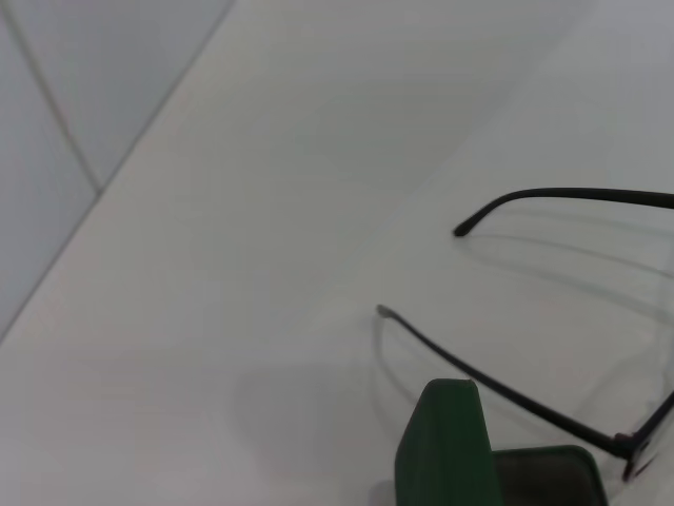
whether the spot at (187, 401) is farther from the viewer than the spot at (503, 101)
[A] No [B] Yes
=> [A]
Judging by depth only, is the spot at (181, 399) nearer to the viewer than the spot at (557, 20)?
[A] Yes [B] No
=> [A]
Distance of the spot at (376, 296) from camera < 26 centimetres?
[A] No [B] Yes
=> [A]
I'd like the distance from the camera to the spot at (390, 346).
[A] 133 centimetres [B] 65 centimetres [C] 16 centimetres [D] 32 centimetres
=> [D]
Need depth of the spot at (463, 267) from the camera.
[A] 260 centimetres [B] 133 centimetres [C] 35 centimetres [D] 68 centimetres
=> [C]
